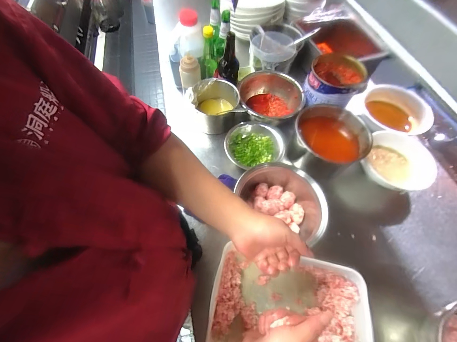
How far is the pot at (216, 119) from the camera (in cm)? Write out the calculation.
Edges: (212, 77), (212, 135)
True size ≈ 18.7 cm
Size in the image = 135 - 77 = 58 px
Focal length ≈ 230 px
Depth = focal length * true size / size in the image = 230 * 18.7 / 58 = 74.2 cm
